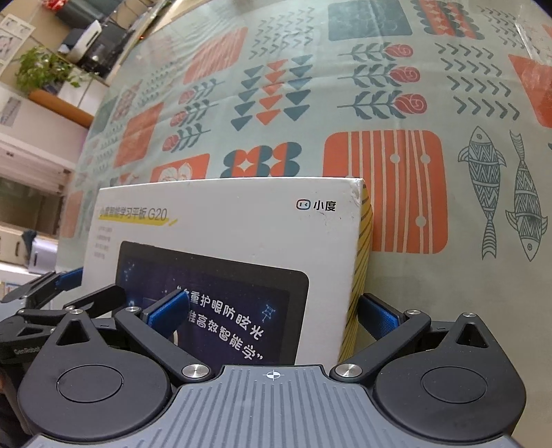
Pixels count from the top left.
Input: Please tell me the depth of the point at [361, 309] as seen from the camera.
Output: About 0.112m.
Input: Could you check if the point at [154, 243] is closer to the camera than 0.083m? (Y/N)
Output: N.
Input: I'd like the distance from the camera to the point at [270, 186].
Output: About 0.118m.
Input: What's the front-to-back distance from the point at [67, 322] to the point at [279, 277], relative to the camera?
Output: About 0.047m.
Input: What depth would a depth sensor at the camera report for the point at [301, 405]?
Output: About 0.043m.
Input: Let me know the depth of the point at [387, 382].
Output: About 0.047m.
